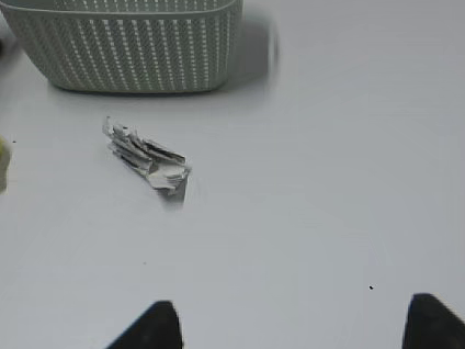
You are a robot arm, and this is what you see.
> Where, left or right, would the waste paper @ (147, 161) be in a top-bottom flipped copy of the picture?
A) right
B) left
B) left
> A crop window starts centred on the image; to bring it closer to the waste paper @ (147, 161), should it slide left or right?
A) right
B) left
B) left
